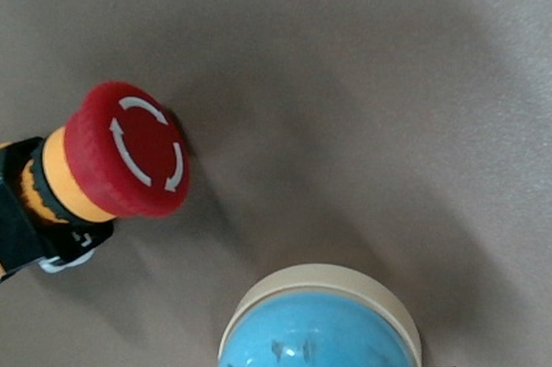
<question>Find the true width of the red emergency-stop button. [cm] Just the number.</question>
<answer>3.4</answer>
